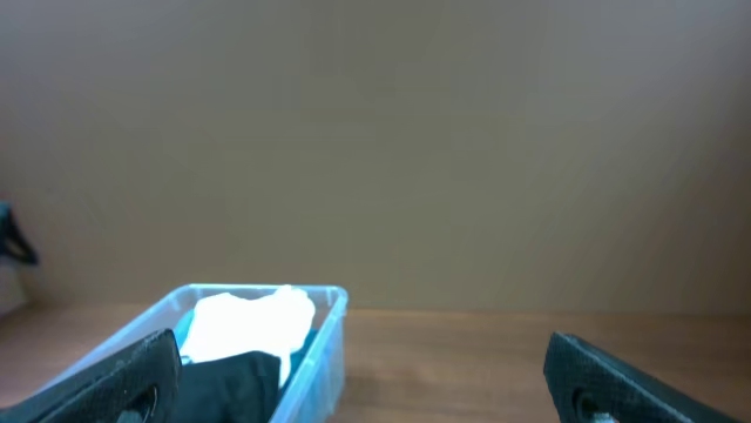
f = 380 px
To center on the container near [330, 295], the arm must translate left.
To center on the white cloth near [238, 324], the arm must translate left.
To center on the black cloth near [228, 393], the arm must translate left.
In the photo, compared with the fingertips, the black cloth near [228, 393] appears lower.
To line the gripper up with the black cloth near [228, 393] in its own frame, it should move 0.12 m left and 0.20 m down.
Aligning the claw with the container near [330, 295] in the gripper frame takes 0.06 m left and 0.25 m down.
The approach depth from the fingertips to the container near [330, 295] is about 0.35 m.
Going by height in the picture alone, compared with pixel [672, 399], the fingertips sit higher.
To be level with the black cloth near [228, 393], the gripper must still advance 0.16 m.
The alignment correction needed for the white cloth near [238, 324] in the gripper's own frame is 0.17 m left and 0.26 m down.
